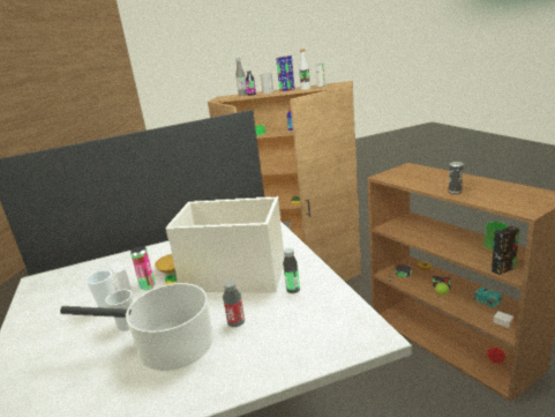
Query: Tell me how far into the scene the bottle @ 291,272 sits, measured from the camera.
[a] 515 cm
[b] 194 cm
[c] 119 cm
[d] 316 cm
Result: c
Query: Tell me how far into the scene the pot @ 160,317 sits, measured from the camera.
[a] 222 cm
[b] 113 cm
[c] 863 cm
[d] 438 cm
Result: b
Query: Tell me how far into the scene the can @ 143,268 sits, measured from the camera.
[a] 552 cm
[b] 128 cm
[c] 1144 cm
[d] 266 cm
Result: b
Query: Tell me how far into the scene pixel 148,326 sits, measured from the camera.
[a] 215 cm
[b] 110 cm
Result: b
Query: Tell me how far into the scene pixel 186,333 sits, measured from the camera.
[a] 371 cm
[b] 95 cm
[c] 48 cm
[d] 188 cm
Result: b
